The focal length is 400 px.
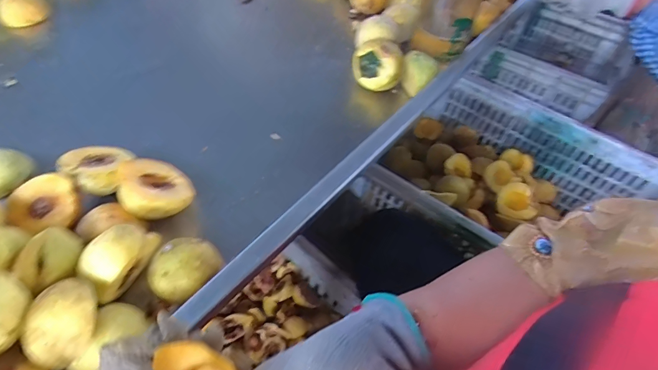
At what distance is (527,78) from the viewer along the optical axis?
90.9 centimetres

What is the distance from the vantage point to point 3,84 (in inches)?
21.90

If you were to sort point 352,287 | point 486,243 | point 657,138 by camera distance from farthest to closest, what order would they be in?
point 657,138, point 486,243, point 352,287

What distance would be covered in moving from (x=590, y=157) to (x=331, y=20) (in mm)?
570

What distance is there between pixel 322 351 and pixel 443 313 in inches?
3.87

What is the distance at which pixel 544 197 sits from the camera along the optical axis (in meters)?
0.858

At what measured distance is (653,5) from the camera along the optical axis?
565mm

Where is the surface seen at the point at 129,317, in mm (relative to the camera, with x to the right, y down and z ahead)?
(-173, 116, 349)

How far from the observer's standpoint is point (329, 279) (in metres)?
0.551

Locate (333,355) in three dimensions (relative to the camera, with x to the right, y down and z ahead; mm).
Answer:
(2, 94, 221)

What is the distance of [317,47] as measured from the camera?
0.661 metres

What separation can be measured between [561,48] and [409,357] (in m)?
1.195

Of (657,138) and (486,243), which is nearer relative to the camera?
(486,243)

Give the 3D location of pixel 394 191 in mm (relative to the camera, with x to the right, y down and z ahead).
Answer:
(107, 11, 657)

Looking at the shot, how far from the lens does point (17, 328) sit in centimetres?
29.7

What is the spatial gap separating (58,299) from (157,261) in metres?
0.086

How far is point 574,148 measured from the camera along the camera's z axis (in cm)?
79.8

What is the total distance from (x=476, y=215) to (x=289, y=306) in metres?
0.360

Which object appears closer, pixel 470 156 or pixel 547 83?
pixel 470 156

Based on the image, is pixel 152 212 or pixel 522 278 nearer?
pixel 522 278

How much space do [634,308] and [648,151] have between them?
0.686 meters

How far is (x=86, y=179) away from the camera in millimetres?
409

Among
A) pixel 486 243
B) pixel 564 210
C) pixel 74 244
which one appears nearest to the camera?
pixel 74 244
